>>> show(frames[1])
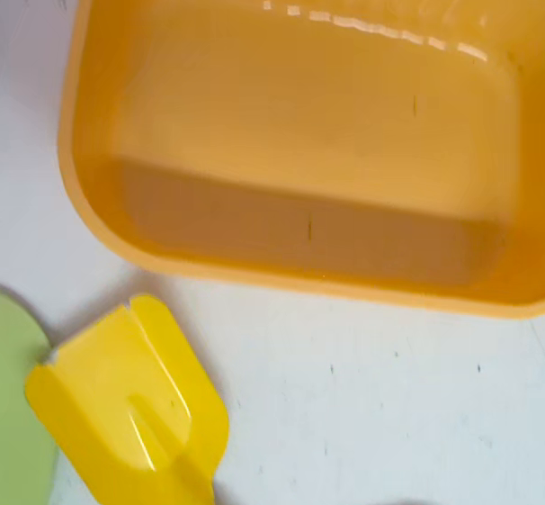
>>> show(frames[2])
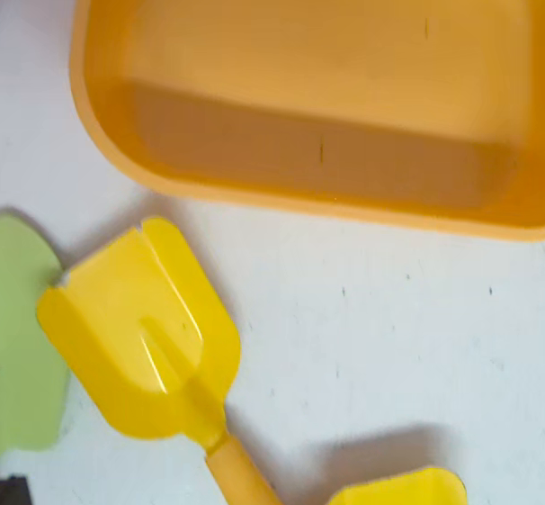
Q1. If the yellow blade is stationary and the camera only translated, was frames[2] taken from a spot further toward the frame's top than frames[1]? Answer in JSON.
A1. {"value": "no"}

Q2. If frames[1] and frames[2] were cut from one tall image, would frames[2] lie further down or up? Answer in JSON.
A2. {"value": "down"}

